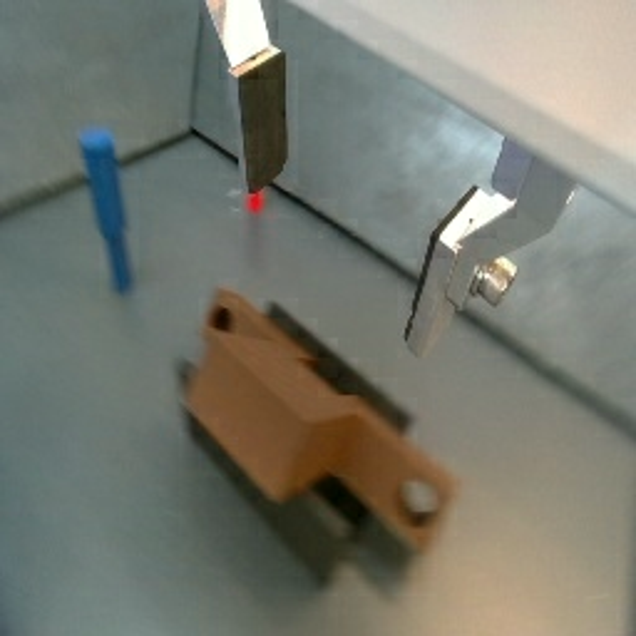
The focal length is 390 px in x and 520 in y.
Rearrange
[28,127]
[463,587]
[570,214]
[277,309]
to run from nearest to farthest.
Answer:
[463,587]
[277,309]
[570,214]
[28,127]

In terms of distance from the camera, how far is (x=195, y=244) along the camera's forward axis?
379 mm

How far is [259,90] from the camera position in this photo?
0.143 metres

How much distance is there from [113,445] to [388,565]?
0.180 metres

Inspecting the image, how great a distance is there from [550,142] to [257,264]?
32.5 centimetres

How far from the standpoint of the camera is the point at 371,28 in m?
0.073

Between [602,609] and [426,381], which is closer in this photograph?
[602,609]

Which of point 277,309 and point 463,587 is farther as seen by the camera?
point 277,309

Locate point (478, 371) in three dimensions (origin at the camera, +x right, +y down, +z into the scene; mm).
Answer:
(141, 32, 325)

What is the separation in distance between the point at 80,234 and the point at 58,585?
25.1 cm

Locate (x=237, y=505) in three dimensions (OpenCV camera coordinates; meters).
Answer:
(-0.044, 0.084, 0.235)

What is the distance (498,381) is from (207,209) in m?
0.311

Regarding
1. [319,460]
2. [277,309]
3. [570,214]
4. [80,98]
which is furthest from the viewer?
[80,98]

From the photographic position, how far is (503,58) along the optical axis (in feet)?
0.201

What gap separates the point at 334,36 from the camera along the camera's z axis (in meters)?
0.443

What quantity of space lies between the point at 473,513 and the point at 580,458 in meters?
0.102

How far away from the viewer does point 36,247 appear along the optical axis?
1.147 feet

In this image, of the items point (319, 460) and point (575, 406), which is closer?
point (319, 460)

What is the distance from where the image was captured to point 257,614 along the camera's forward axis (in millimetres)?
202

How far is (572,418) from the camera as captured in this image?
30.7 cm

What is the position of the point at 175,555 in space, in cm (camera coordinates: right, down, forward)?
(-7.5, 9.8, 21.4)

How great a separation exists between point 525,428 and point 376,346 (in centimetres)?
12.3

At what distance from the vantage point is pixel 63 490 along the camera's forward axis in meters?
0.227
